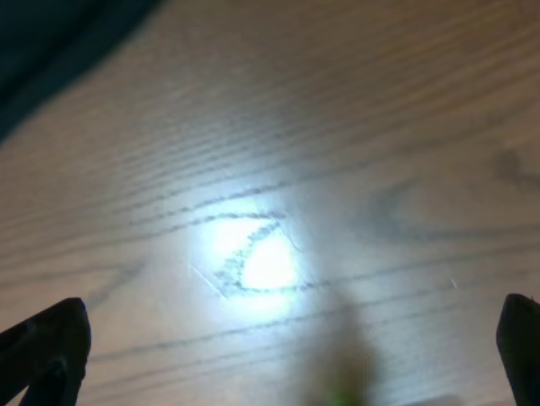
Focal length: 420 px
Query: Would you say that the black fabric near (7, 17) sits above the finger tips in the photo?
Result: yes
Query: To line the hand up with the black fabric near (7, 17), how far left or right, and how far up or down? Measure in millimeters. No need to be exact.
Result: 136 millimeters to the left / 59 millimeters up
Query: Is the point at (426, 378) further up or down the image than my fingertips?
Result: down
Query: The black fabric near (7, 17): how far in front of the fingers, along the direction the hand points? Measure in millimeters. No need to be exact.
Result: 138 millimeters
